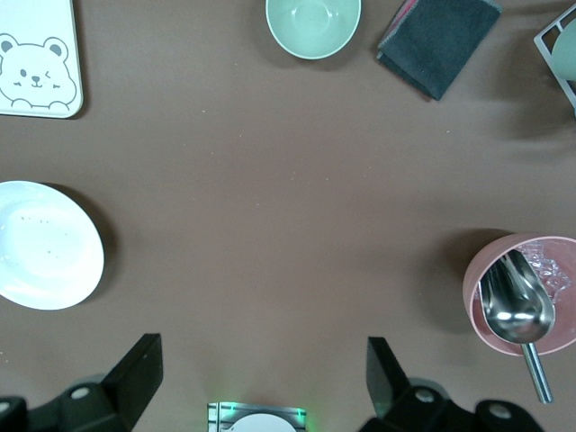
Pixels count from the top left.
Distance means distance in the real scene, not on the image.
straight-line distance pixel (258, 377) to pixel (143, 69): 574 millimetres
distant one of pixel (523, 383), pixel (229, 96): pixel (523, 383)
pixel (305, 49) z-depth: 486 millimetres
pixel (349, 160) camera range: 546 millimetres
